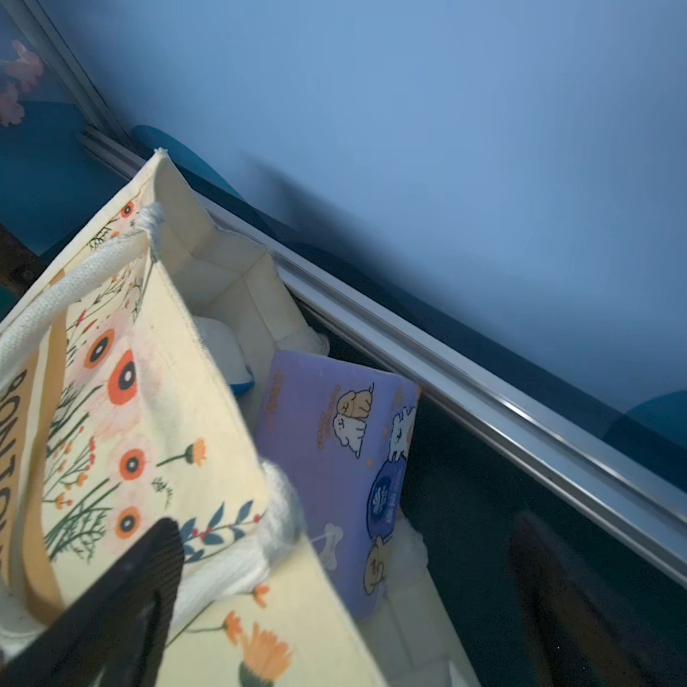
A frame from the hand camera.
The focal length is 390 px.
how far ahead along the gripper direction is the canvas bag at x=112, y=445
Use centimeters. Answer: 8.8
Sideways, where's the canvas bag at x=112, y=445 compared to the fingertips? Use centimeters. Answer: left 11.8
